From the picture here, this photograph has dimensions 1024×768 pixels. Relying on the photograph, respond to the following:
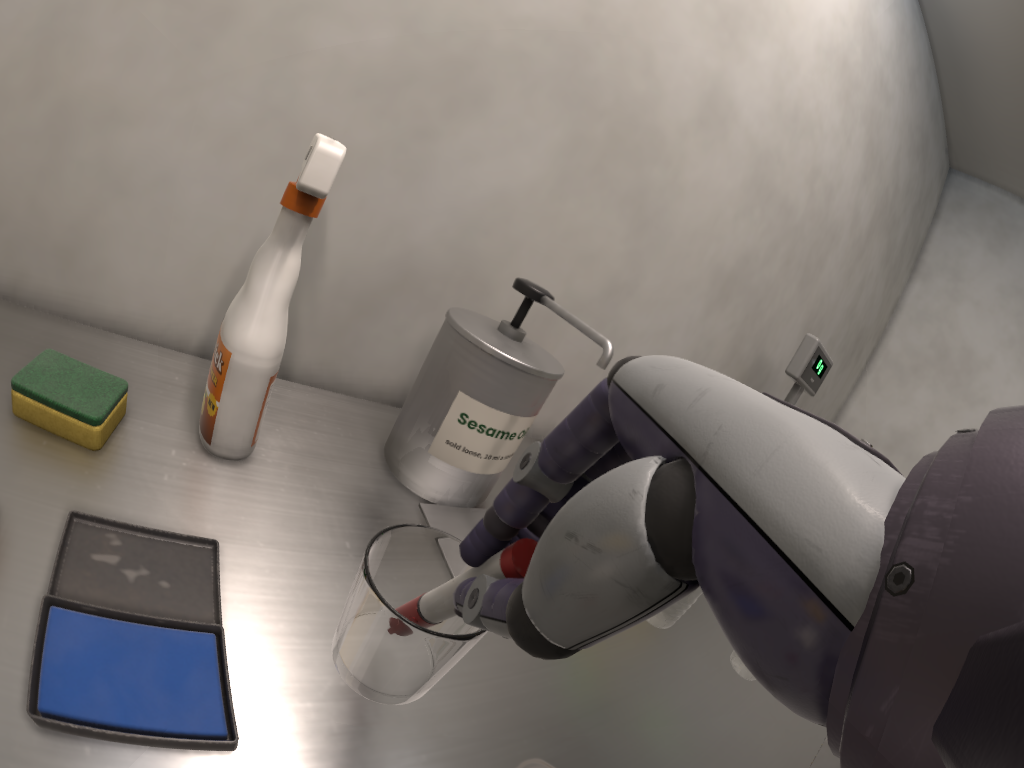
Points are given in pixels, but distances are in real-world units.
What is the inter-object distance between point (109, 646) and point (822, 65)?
48.96 inches

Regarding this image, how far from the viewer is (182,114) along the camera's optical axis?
0.296 metres

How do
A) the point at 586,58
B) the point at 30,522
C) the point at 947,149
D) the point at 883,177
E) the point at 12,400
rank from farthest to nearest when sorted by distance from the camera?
the point at 947,149, the point at 883,177, the point at 586,58, the point at 12,400, the point at 30,522

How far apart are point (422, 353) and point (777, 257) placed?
0.758 meters

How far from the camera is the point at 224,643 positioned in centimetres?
18.1

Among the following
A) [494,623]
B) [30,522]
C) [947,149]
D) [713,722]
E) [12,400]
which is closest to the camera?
[494,623]

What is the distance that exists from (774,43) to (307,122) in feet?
2.510

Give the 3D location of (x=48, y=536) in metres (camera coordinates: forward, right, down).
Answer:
(0.159, -0.284, 0.093)

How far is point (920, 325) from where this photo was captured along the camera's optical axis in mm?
1332

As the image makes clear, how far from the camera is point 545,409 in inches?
28.24

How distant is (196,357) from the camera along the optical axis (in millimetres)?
419

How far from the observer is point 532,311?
1.998 feet

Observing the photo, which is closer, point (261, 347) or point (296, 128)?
point (261, 347)

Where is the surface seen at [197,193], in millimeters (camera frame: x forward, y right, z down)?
(344, -312, -189)

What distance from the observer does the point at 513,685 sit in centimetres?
27.5

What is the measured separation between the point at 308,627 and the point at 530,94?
0.554 m

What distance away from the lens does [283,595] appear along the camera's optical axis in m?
0.249

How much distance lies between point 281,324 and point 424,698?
28.2 cm

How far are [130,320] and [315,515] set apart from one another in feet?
1.017

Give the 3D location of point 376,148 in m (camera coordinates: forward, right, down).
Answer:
(0.411, -0.141, -0.244)

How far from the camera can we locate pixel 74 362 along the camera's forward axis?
0.813 ft

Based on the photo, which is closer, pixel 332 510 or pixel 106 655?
pixel 106 655

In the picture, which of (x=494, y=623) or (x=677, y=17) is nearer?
(x=494, y=623)
